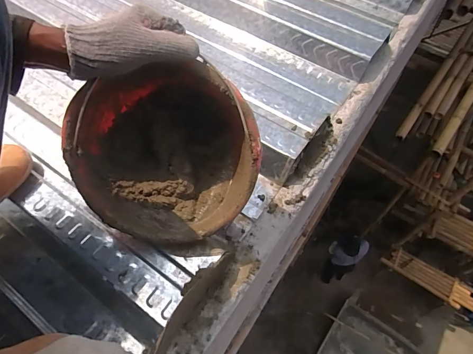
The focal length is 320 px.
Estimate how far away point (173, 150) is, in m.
0.404
